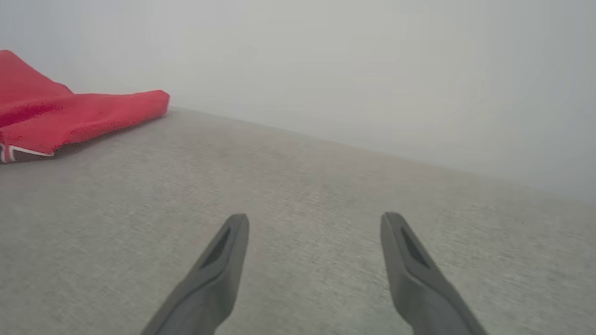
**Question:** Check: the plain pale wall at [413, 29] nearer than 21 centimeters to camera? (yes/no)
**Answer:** no

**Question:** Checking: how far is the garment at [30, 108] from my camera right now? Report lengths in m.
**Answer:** About 0.308 meters from the camera.

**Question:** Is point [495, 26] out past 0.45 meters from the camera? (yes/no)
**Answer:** no

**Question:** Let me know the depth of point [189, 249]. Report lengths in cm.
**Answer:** 19.5 centimeters or so.

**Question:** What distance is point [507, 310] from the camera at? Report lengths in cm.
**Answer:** About 15.5 centimeters.

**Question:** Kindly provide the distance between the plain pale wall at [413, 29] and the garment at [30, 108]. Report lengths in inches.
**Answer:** 16.7 inches or so.

